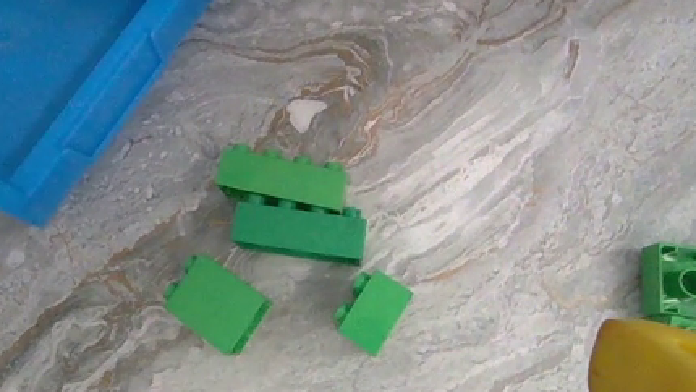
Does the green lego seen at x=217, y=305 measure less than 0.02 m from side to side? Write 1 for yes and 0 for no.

0

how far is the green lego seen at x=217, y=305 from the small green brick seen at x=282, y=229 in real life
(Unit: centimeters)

~4.7 cm

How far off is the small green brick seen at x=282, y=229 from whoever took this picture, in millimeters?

~306 mm

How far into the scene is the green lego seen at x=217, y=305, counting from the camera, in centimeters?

~29.7 cm

